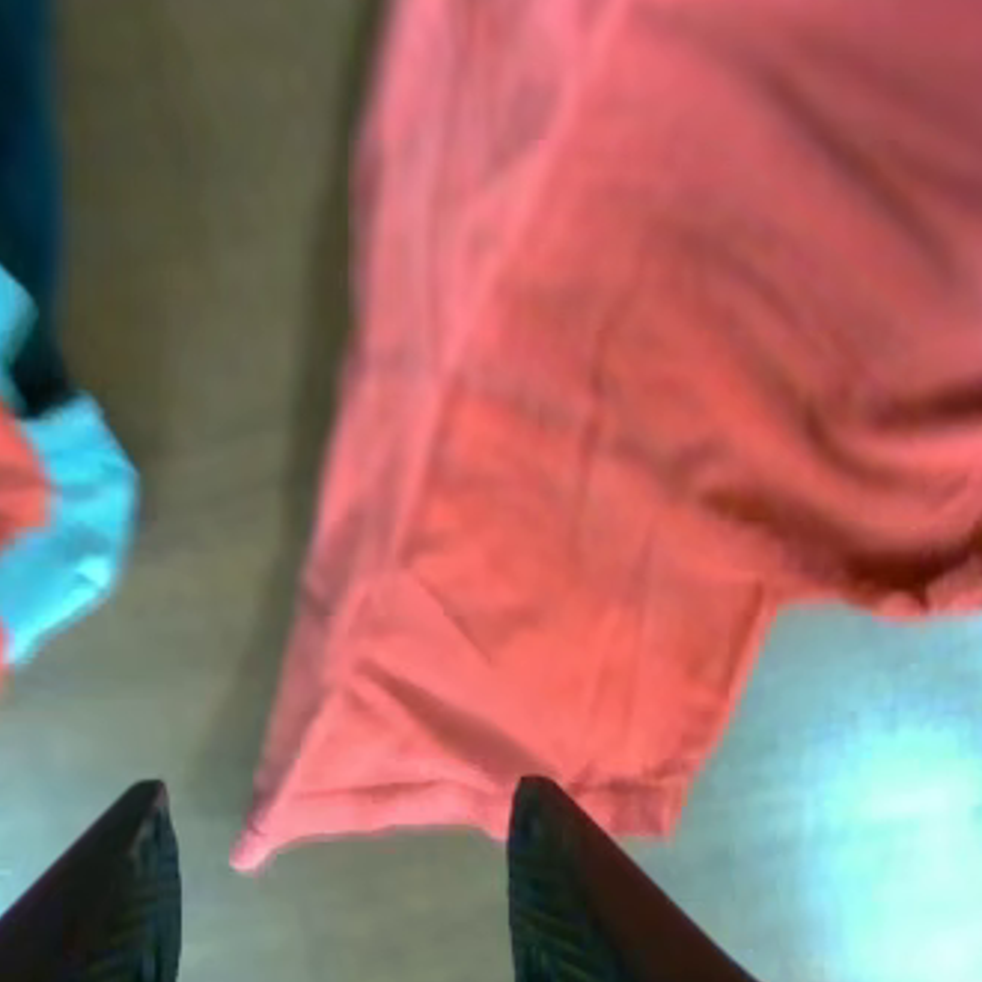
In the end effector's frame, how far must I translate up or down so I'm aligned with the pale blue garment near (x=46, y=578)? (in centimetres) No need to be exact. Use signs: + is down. 9
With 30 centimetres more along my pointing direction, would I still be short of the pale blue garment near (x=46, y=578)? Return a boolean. false
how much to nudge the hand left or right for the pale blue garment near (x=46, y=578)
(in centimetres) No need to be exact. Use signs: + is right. -10
